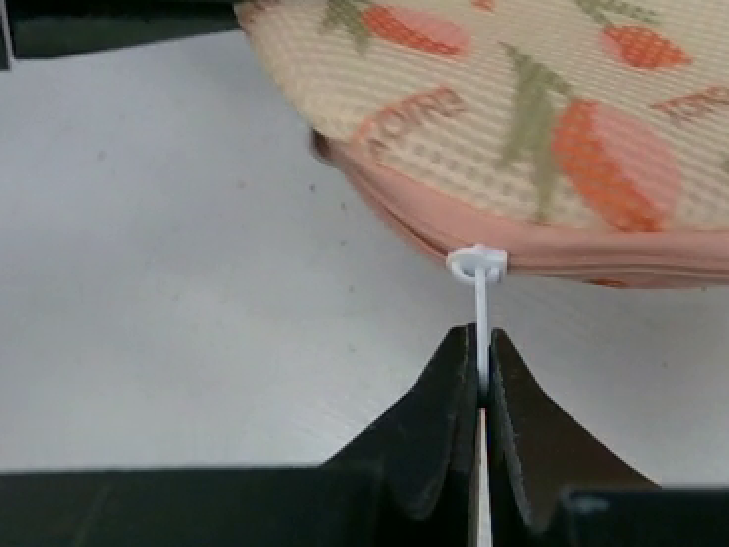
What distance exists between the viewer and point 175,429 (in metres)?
0.343

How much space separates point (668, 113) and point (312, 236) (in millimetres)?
209

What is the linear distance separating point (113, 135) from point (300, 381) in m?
0.169

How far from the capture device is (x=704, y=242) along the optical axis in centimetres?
12.5

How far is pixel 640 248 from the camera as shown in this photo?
12.6 cm

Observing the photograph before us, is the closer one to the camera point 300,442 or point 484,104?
point 484,104

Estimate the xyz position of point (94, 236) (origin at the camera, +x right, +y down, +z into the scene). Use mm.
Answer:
(-126, -18, 391)

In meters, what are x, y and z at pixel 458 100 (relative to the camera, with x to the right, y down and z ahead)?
(0.018, -0.032, 0.144)

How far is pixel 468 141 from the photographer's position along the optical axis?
0.452ft

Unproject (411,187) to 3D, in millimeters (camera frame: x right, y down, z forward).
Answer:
(8, -15, 136)

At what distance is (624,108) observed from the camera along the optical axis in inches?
5.58

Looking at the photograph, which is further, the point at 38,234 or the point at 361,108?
the point at 38,234

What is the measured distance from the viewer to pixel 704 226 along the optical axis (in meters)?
0.126

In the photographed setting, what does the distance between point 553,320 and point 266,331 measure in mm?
122

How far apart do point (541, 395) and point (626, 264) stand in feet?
0.109

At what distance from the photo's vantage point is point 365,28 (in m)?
0.168

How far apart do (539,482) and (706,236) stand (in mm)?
67

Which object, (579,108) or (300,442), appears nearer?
(579,108)

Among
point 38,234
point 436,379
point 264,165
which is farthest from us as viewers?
point 38,234

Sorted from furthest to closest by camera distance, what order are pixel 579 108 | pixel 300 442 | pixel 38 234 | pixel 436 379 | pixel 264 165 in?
1. pixel 38 234
2. pixel 264 165
3. pixel 300 442
4. pixel 579 108
5. pixel 436 379

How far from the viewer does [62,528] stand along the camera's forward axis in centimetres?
3.6

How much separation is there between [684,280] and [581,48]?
56 millimetres

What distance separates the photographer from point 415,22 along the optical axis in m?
0.168
